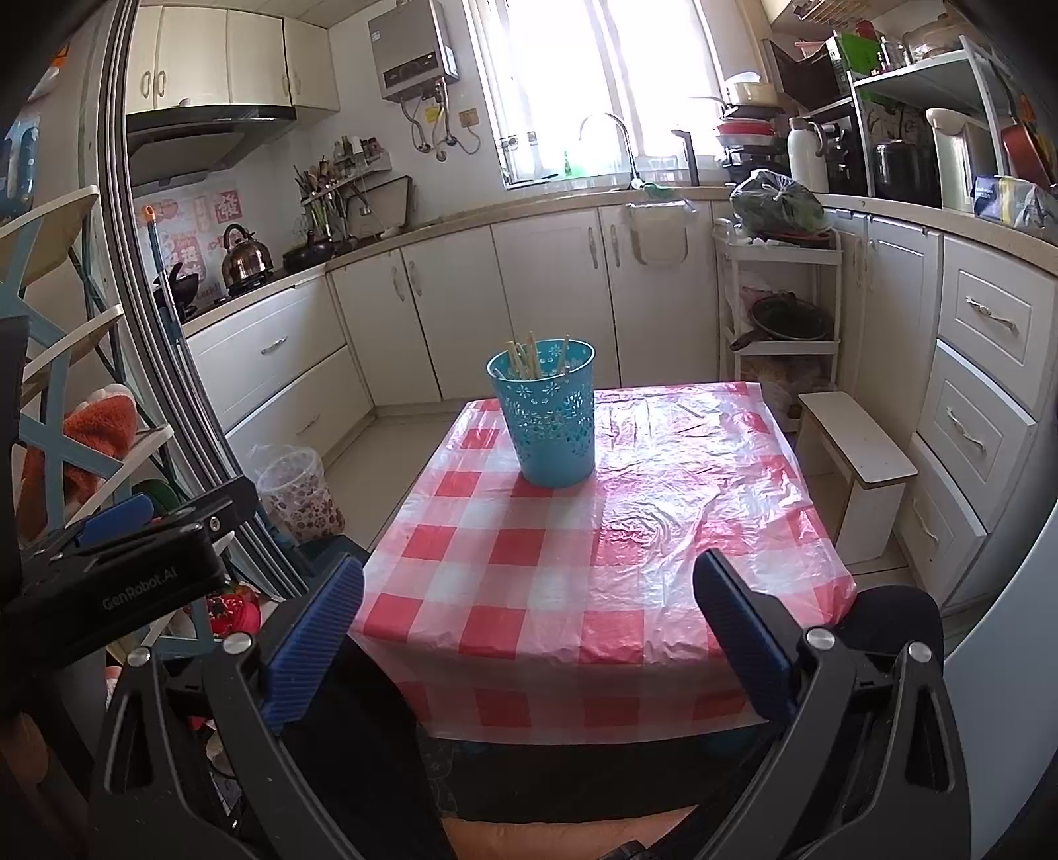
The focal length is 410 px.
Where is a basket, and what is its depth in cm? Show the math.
Position in the image: (549, 416)
Edges: (506, 424), (594, 408)
Span in the image = √((594 - 506)² + (424 - 408)²) = 89 px
Physical span ≈ 10.6 cm
Distance = focal length × physical span / span in the image = 410 × 10.6 / 89 = 48.8 cm
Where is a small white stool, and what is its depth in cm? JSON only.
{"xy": [861, 473], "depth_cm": 61.7}
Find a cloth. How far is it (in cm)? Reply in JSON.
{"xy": [523, 613], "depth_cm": 36.6}
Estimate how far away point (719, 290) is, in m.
1.186
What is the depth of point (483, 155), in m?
1.559
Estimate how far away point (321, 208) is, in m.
1.668
